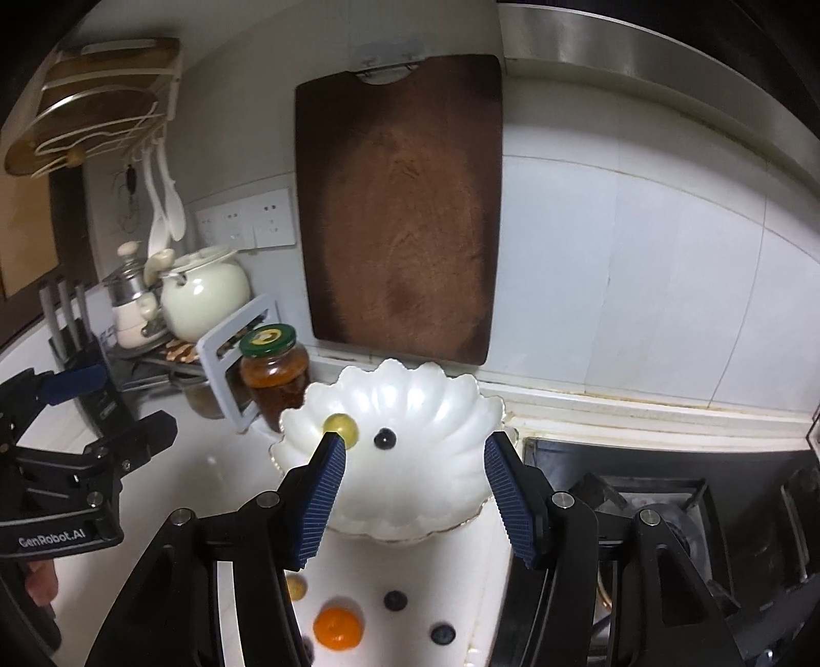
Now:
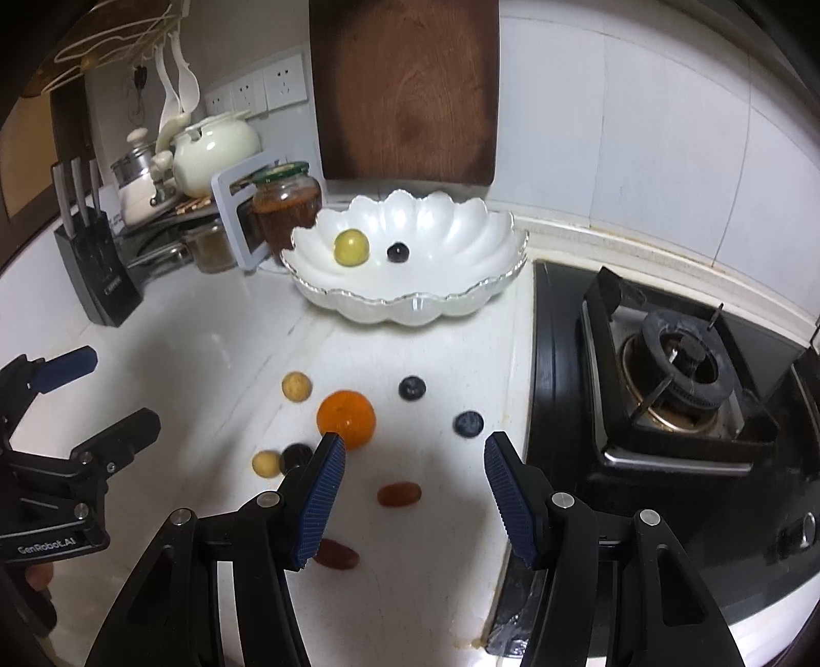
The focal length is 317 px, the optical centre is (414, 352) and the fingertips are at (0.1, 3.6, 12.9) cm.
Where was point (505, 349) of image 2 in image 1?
[483, 563]
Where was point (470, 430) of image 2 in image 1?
[443, 641]
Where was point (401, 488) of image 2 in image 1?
out of view
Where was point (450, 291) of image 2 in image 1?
[435, 493]
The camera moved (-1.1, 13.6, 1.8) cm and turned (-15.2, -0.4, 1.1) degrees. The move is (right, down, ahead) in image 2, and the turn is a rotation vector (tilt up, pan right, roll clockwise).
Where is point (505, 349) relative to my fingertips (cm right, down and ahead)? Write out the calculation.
Same point in image 1: (483, 563)
Lens distortion: too large to triangulate
Depth by eye ≈ 30.1 cm
Right of the camera ≈ 8.9 cm
Down from the camera ≈ -0.3 cm
Offset = (right, down, depth) - fingertips = (8.9, -0.3, 30.1) - (0.1, 3.6, 12.9) = (8.8, -3.9, 17.2) cm
Between the fingers? no
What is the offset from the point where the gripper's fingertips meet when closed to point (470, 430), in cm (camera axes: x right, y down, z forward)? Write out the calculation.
Same point in image 1: (443, 641)
Lens distortion: too large to triangulate
Depth by eye ≈ 23.0 cm
Right of the camera ≈ 4.2 cm
Down from the camera ≈ 5.9 cm
Offset = (right, down, depth) - fingertips = (4.2, 5.9, 23.0) - (0.1, 3.6, 12.9) = (4.1, 2.3, 10.1) cm
Between the fingers? no
